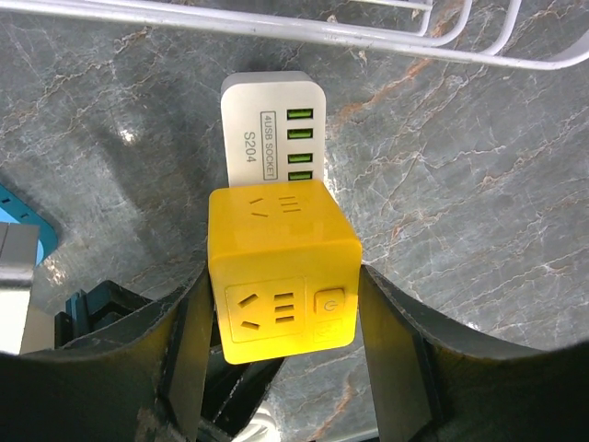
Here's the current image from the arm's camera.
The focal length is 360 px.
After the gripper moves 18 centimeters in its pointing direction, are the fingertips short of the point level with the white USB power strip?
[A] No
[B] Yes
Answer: A
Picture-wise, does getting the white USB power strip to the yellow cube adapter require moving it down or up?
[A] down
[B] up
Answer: A
